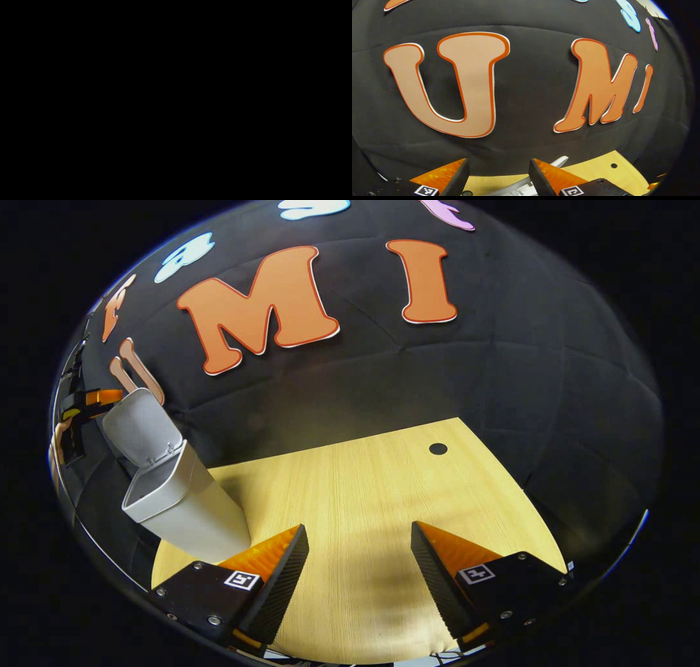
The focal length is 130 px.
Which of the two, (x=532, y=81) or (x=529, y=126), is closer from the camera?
(x=532, y=81)

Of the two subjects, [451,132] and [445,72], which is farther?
[451,132]

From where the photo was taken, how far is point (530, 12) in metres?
0.253

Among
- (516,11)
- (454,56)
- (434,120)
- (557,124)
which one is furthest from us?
(557,124)

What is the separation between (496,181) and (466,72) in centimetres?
65.0

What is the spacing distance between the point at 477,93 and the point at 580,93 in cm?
27.9

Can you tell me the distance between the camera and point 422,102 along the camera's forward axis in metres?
0.269

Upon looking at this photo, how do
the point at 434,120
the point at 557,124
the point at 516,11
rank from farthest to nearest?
the point at 557,124 > the point at 434,120 > the point at 516,11

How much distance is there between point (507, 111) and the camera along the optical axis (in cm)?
32.8

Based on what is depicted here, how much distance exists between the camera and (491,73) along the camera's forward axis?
246 millimetres

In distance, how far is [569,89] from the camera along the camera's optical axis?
0.348 metres

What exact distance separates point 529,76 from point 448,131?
0.945 feet

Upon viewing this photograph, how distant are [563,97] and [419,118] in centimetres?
42.8

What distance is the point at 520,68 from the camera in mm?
291

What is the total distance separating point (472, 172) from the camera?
49.7 centimetres

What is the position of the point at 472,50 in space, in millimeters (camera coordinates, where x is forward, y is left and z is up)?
(215, 94, 101)

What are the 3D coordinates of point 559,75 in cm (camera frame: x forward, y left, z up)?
(32.4, -8.6, 6.5)

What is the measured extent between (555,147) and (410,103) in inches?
20.62

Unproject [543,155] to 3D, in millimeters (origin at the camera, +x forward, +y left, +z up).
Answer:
(477, -78, -254)

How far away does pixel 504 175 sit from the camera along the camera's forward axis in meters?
0.557

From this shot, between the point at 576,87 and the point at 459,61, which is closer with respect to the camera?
the point at 459,61

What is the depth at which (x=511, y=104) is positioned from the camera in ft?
1.058

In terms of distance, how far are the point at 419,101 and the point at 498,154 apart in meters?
0.328
